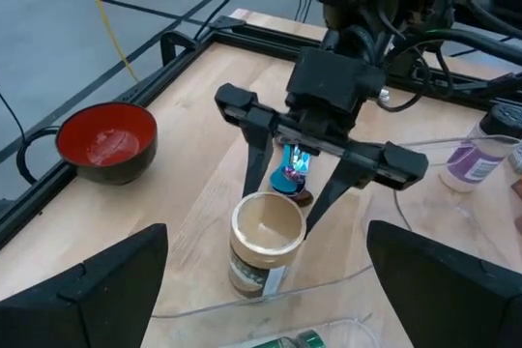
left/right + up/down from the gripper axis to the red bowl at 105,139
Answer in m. 0.174 m left / 0.033 m down
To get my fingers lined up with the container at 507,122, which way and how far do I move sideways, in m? 0.280 m right
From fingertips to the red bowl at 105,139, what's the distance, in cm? 33.4 cm
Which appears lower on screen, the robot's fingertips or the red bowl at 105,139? The robot's fingertips
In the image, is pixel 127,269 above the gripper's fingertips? Nope
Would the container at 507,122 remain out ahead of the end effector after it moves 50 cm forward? Nope
